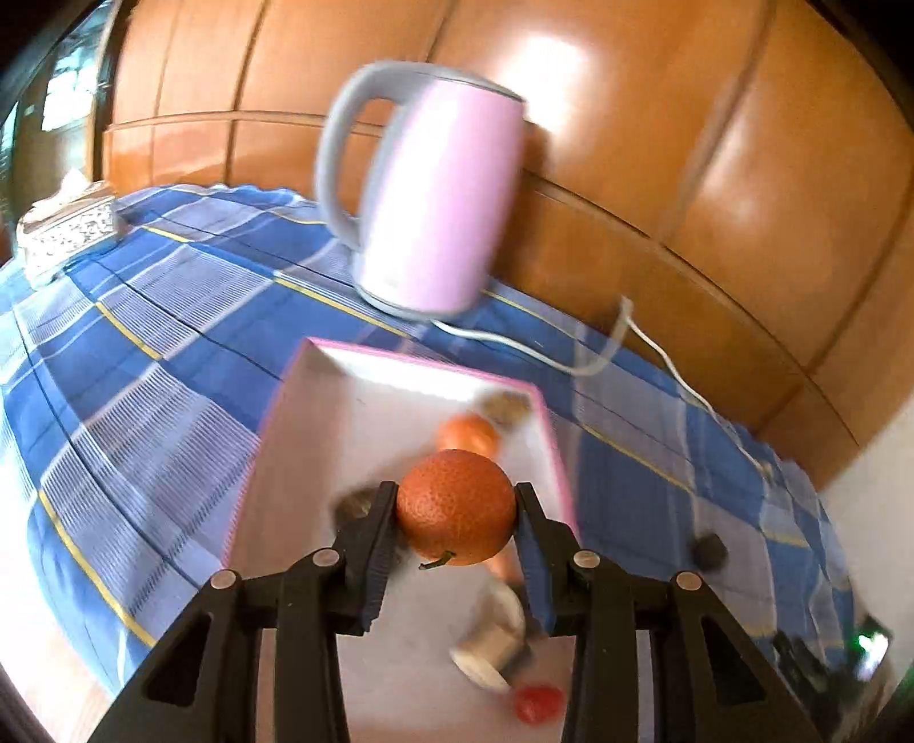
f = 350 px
### How much is the width of the orange located at (455, 501), in centimetres? Leave out the unit.
3.5

### Camera distance of the orange located at (455, 501), in centimetres? Leave out the unit.
9.4

### The pink kettle located at (423, 236) or the blue plaid bedspread located at (163, 380), which one's closer?
blue plaid bedspread

